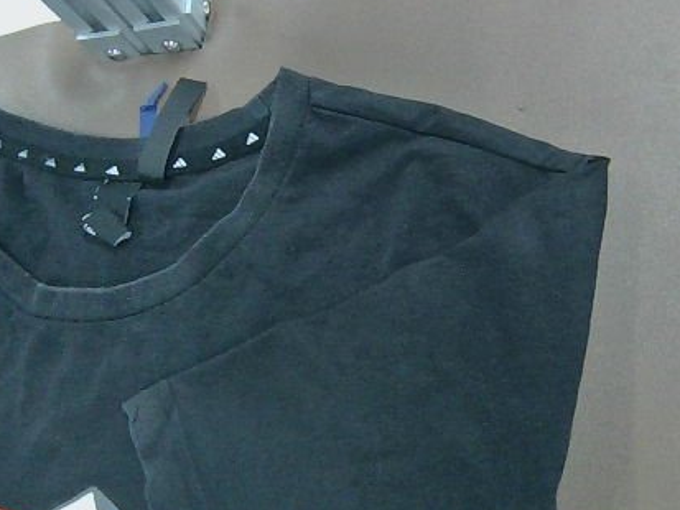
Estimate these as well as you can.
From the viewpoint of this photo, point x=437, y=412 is 11.7 inches away.
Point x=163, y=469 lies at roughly 12.8 inches from the camera.
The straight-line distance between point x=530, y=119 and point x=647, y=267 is 3.2 inches.
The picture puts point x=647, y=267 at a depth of 11.6 inches.
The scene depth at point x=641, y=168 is 12.2 inches.
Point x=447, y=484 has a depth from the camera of 11.3 inches.
